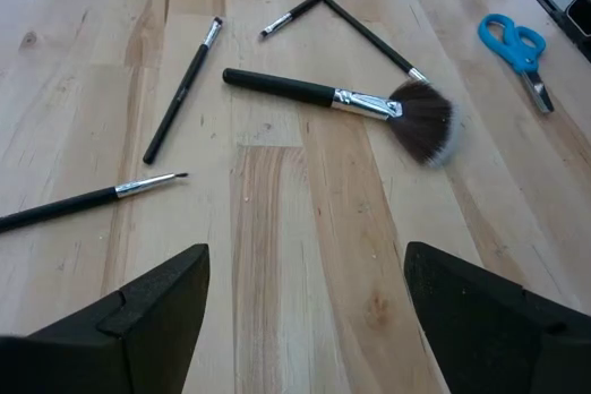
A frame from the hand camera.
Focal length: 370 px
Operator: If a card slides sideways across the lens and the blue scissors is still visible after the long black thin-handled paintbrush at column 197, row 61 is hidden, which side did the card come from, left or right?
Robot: left
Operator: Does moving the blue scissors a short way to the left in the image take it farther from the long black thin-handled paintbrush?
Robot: no
